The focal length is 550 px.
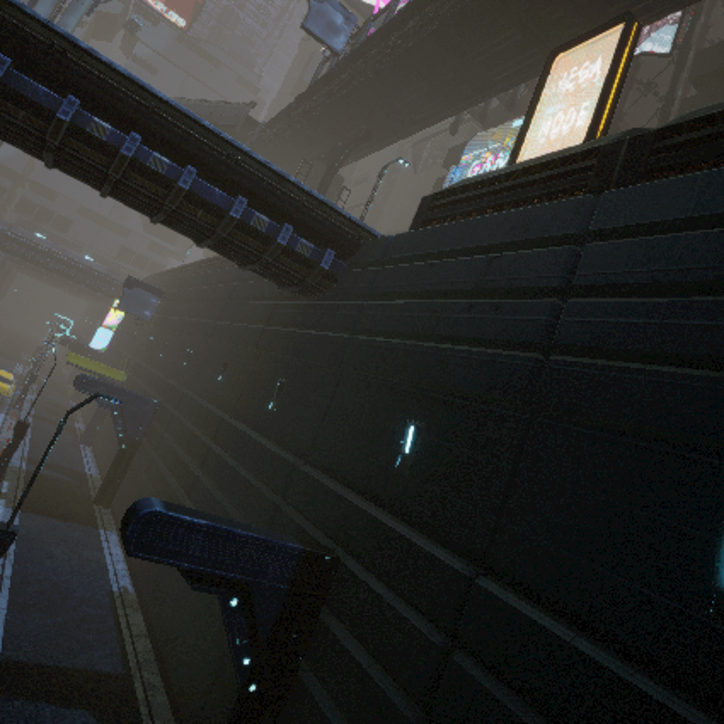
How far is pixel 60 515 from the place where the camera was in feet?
72.3

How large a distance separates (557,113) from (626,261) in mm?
24173

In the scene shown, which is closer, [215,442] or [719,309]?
[719,309]

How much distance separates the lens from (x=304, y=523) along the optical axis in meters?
11.6

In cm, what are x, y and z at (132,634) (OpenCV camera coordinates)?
(-604, 709, 1560)

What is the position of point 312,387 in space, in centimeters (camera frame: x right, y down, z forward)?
(-123, 57, 1419)

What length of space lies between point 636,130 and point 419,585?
8669mm

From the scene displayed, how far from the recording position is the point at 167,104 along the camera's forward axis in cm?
1188

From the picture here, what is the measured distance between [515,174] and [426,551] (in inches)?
299

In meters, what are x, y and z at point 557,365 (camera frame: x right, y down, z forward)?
(2.79, 0.01, 7.65)

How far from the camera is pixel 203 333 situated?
24.8 metres

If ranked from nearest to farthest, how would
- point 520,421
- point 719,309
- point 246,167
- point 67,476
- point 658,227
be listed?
point 719,309
point 658,227
point 520,421
point 246,167
point 67,476

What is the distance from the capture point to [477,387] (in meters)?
8.83

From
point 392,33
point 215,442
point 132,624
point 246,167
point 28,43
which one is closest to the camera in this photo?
point 28,43

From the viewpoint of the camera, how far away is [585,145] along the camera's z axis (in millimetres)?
10083

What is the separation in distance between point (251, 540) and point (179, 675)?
22.4 feet

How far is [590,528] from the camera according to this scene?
664 cm

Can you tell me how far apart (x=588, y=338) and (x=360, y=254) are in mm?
8282

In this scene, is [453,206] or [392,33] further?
[392,33]

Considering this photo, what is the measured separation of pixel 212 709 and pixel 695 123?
14.0 metres

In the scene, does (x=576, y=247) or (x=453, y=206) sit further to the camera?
(x=453, y=206)

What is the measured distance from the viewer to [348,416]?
1219cm

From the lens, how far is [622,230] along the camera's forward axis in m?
7.63
